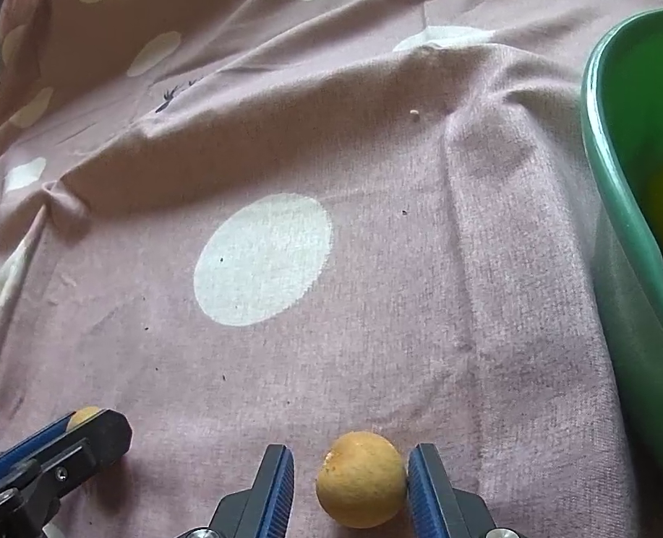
[request] quick q: point (613, 51) farther from cam than point (479, 533)? Return a boolean.
[reply] true
[request] Depth to point (548, 236), please. Report lengths in m. Digits only.
[reply] 0.122
[request] If I'm looking through this camera, how far away is point (572, 86) (m)? Digits only.
[reply] 0.163
[request] What distance separates point (356, 306) from the camera (m)? Digits only.
[reply] 0.164
[request] Let me know the depth of point (522, 435). Report lengths in m. Digits only.
[reply] 0.102
[request] How far is point (522, 435) located from point (356, 306) (m)? Digits only.
[reply] 0.079
[request] Estimate the camera's range to point (149, 107). Report lengths in m. Digits only.
[reply] 0.336
